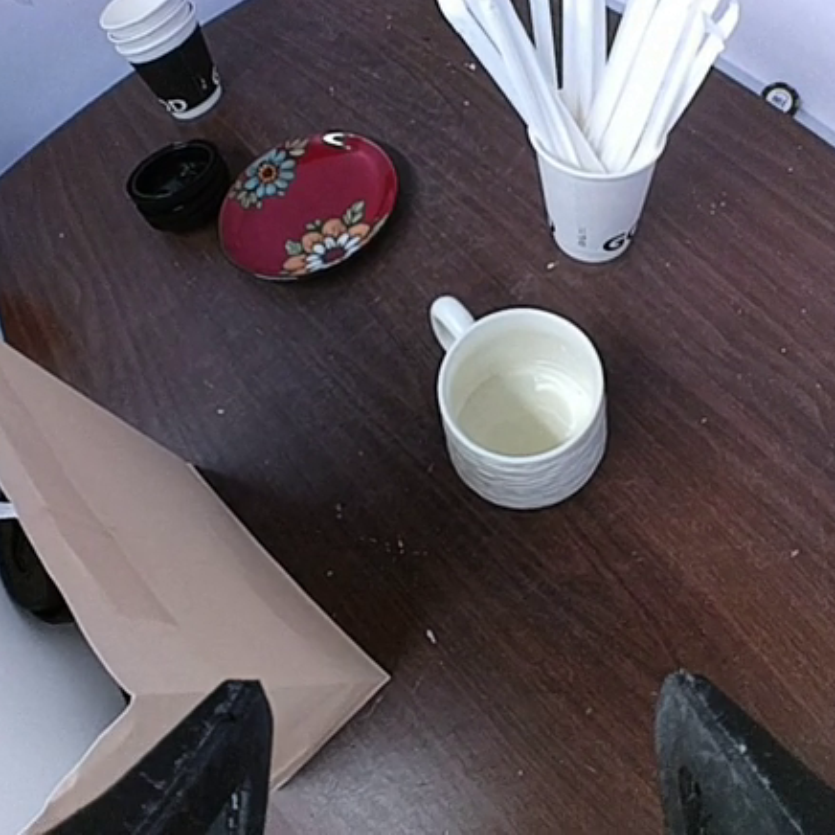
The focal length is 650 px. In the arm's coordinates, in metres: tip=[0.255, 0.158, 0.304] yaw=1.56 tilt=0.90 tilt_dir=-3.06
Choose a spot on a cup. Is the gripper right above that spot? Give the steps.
Cup: pixel (521, 376)
Where the gripper would land: (521, 692)
Gap right in the picture ~ 0.010 m
Gap up in the picture ~ 0.184 m
Picture right, in the arm's axes = (cos(yaw), sin(yaw)) = (cos(1.56), sin(1.56)) = (0.011, 1.000)
Picture up, in the arm's axes = (-sin(yaw), cos(yaw)) = (-1.000, 0.011)
Move = gap right * picture right + gap up * picture up = 0.010 * (0.011, 1.000) + 0.184 * (-1.000, 0.011) = (-0.184, 0.012) m
Target = tip + move = (0.255, 0.158) + (-0.184, 0.012) = (0.071, 0.170) m
Distance to move = sqrt((-0.184)**2 + 0.012**2) = 0.184 m
Lined up (within 0.02 m)? 0.184 >= 0.02, so no
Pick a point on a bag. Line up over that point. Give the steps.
Bag: pixel (205, 615)
Where the gripper would land: (521, 692)
Gap right in the picture ~ -0.107 m
Gap up in the picture ~ 0.027 m
Picture right, in the arm's axes = (cos(yaw), sin(yaw)) = (cos(1.56), sin(1.56)) = (0.011, 1.000)
Picture up, in the arm's axes = (-sin(yaw), cos(yaw)) = (-1.000, 0.011)
Move = gap right * picture right + gap up * picture up = -0.107 * (0.011, 1.000) + 0.027 * (-1.000, 0.011) = (-0.028, -0.107) m
Target = tip + move = (0.255, 0.158) + (-0.028, -0.107) = (0.227, 0.051) m
Distance to move = sqrt((-0.028)**2 + (-0.107)**2) = 0.111 m
Lined up before the move (within 0.02 m)? 0.111 >= 0.02, so no
